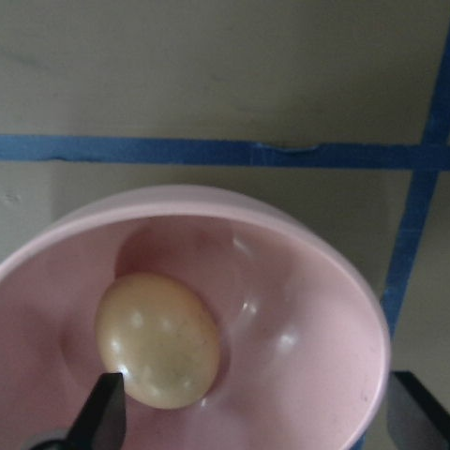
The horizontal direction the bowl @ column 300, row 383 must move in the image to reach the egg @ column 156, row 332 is left.
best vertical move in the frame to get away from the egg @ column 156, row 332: down
